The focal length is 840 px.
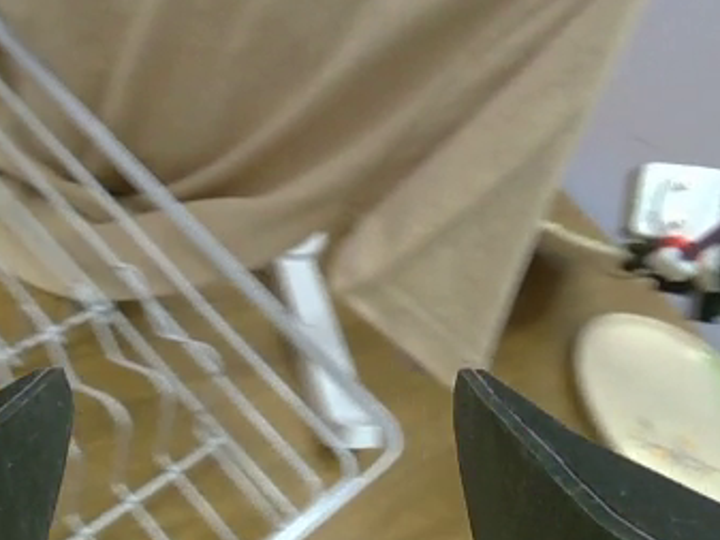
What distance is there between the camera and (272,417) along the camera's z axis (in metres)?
0.534

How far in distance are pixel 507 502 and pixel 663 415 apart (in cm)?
63.3

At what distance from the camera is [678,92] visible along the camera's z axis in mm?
849

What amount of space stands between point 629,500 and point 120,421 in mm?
425

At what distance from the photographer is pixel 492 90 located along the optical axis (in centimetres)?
34.5

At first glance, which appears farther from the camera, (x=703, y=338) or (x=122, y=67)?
(x=703, y=338)

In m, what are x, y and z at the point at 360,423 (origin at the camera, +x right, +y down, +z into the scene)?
(-0.001, 0.097, 0.528)

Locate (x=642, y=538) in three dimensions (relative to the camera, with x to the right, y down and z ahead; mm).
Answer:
(25, 24, 77)

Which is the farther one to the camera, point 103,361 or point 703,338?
point 703,338

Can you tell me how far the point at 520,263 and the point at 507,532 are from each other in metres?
0.271

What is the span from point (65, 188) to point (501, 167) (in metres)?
0.309

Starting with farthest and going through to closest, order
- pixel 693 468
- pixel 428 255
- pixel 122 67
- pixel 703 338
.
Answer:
pixel 703 338 > pixel 693 468 > pixel 122 67 > pixel 428 255

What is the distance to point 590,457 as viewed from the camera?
0.334 ft

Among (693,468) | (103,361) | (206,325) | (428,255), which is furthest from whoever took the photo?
(693,468)

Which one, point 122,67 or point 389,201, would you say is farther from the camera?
point 122,67

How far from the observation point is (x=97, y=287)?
51.4 cm

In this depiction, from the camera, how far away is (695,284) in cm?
48.3

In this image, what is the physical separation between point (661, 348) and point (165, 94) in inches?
20.26

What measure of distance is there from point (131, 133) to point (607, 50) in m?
0.278

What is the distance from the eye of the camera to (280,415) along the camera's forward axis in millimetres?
537

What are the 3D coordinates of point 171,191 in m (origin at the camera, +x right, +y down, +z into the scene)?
(-0.113, -0.047, 0.495)

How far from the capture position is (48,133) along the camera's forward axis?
51.1 centimetres

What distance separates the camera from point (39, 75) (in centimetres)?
48.0
